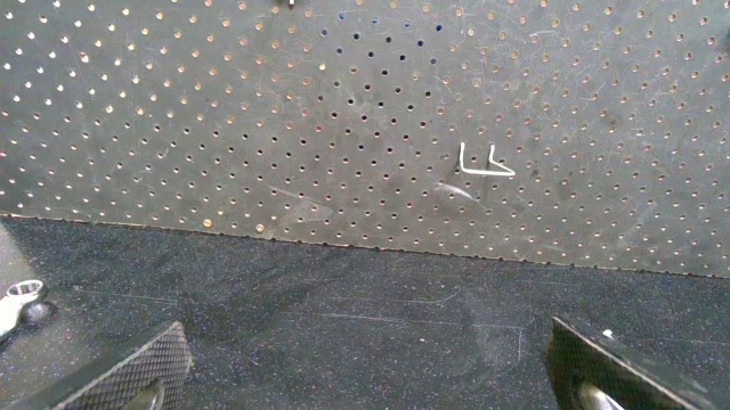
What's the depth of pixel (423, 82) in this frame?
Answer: Around 31.0 cm.
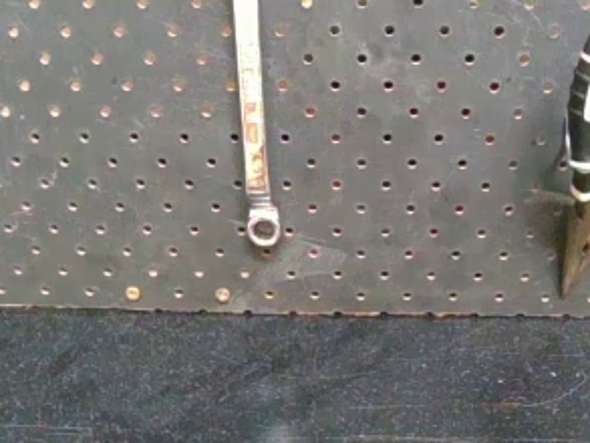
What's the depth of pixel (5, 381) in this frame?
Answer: Around 34.3 cm.
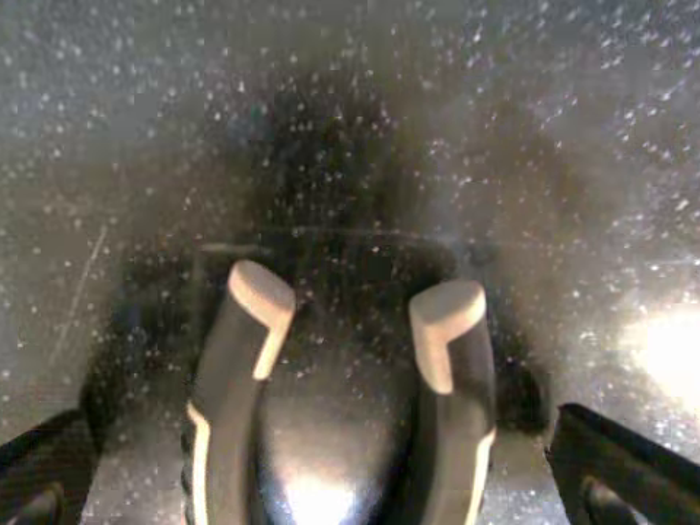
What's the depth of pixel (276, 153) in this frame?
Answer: Around 8.5 cm.
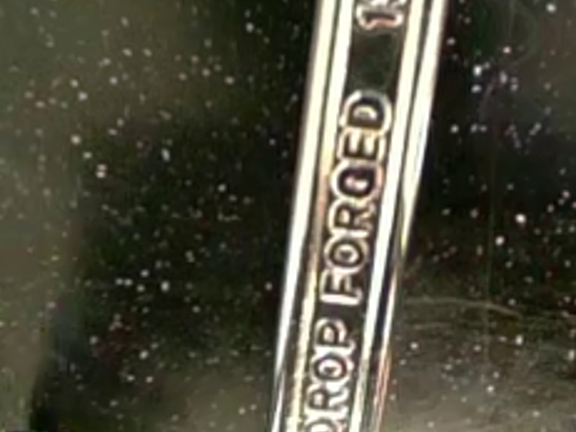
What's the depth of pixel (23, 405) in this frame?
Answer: Around 9.8 cm.
